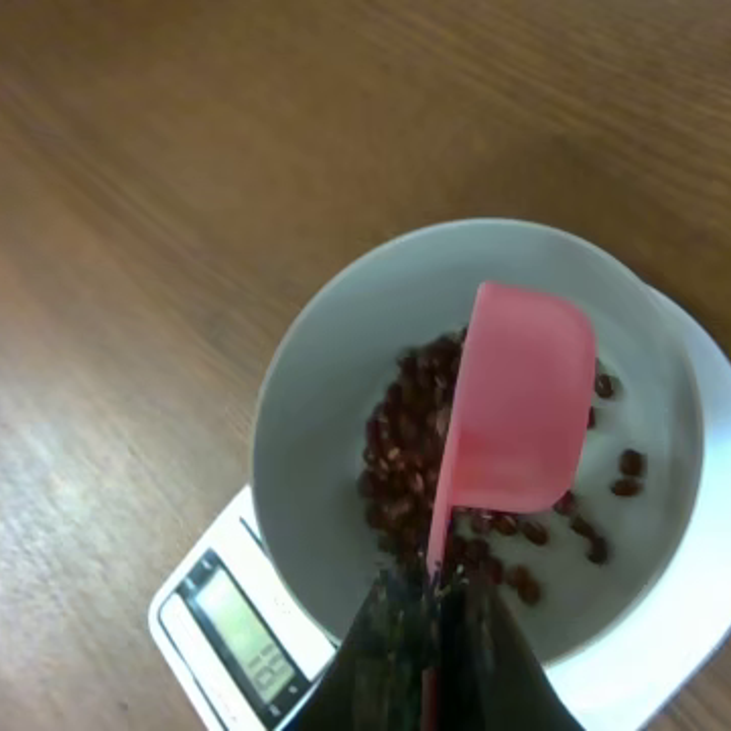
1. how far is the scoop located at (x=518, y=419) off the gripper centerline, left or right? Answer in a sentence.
The arm's lateral step to align the jaws with the scoop located at (x=518, y=419) is 0.012 m to the right.
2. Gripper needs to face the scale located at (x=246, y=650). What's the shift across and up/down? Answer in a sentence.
To line the gripper up with the scale located at (x=246, y=650), it should move 0.074 m to the left and 0.124 m down.
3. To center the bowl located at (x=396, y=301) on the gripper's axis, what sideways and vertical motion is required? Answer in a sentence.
The planar move that aligns the end effector with the bowl located at (x=396, y=301) is 0.016 m to the left and 0.003 m up.
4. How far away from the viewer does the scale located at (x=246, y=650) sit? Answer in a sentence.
Looking through the camera, the scale located at (x=246, y=650) is about 0.239 m away.
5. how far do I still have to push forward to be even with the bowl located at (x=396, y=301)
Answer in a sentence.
The approach-axis offset between the TCP and the bowl located at (x=396, y=301) is 0.124 m.
